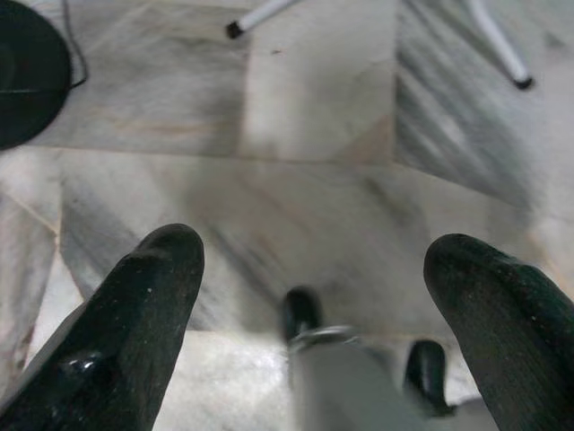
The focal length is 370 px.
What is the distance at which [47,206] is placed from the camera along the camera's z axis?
0.660 meters

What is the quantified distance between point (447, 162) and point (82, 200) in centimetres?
69.3

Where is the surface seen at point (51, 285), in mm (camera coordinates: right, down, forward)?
(-427, 123, 645)

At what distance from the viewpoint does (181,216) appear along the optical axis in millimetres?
670

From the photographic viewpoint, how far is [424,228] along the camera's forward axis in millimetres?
696

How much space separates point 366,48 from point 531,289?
30.53 inches

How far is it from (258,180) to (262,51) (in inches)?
10.35

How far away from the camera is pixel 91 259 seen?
654 millimetres

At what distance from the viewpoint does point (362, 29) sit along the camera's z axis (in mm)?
754

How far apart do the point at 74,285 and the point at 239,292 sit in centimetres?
29.3

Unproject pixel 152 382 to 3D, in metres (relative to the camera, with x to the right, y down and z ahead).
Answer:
(-0.027, 0.032, 0.070)

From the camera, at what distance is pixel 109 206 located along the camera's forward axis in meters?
0.666

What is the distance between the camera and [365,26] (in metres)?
0.755

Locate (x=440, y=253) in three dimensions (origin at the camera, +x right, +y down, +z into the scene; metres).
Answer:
(0.039, 0.010, 0.095)

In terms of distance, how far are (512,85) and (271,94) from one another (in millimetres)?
504

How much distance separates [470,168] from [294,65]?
0.402 metres

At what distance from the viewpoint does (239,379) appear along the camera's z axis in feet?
2.090

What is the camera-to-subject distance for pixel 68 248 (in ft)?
2.146
